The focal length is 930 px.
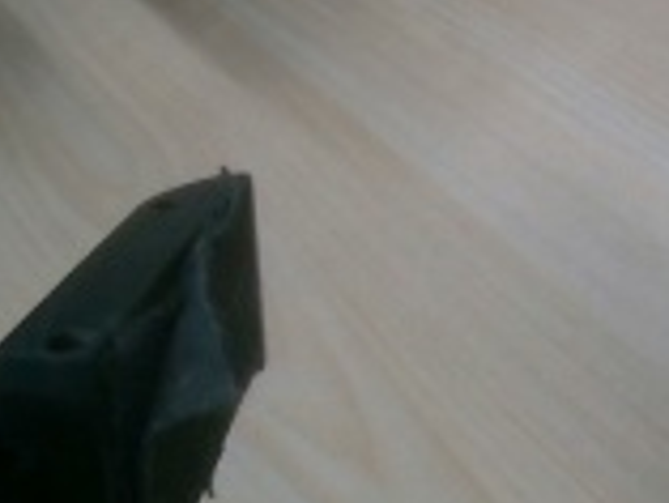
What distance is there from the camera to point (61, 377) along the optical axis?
0.068 metres

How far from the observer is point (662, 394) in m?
0.152

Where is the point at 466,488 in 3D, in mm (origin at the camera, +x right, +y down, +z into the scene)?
(23, 40, 162)

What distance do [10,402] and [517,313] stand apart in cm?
11.7

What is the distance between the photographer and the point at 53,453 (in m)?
0.069

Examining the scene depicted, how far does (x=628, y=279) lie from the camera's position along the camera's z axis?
164 mm

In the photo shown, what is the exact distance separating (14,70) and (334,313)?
0.463ft

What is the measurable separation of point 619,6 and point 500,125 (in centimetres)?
3.8

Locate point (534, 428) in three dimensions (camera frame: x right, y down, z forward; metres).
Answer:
(0.035, 0.031, 0.161)

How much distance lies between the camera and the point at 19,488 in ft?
0.231

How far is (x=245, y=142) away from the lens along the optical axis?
0.224m

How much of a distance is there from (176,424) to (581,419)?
9.8cm

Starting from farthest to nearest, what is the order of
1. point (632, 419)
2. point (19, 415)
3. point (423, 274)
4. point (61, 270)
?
point (61, 270), point (423, 274), point (632, 419), point (19, 415)

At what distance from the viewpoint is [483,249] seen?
18.1 cm

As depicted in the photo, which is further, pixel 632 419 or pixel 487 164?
pixel 487 164

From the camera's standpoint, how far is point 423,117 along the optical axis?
202 millimetres

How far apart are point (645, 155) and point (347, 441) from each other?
0.078 m

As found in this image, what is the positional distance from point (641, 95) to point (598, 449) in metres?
0.072

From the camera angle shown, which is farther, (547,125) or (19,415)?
(547,125)

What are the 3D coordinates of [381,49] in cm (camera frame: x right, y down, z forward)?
(1.2, -4.8, 21.7)

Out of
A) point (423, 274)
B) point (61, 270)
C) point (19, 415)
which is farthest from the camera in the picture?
point (61, 270)

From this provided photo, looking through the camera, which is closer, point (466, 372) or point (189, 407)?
point (189, 407)

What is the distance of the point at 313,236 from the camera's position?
202 millimetres
